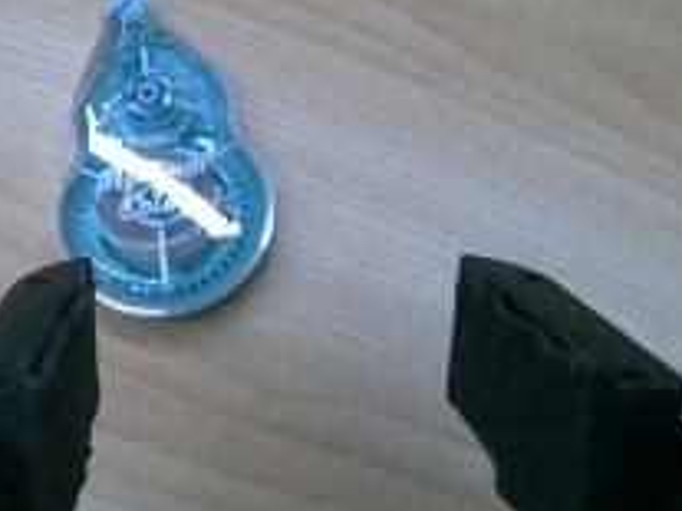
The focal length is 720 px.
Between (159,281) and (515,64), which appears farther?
(515,64)

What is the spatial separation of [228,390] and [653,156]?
12.0 centimetres

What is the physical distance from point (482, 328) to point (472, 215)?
0.298 feet

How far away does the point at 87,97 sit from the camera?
0.559ft

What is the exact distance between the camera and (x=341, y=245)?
0.581 feet

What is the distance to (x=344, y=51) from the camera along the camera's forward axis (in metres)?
0.20

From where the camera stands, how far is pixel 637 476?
0.07 metres

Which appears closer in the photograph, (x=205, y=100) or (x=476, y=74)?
(x=205, y=100)

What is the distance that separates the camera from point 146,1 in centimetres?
19.9

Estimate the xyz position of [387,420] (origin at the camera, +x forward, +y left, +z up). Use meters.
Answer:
(0.163, -0.010, -0.037)

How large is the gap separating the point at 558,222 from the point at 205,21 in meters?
0.11

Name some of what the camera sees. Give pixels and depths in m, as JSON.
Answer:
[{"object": "pale wooden table", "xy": [584, 60], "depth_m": 0.201}]

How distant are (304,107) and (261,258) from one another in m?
0.04

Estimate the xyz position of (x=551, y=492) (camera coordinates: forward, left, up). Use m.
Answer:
(0.080, -0.022, -0.025)

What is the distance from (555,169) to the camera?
189 millimetres

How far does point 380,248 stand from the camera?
0.18 meters

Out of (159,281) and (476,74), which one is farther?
(476,74)

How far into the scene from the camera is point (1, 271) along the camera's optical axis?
0.546ft
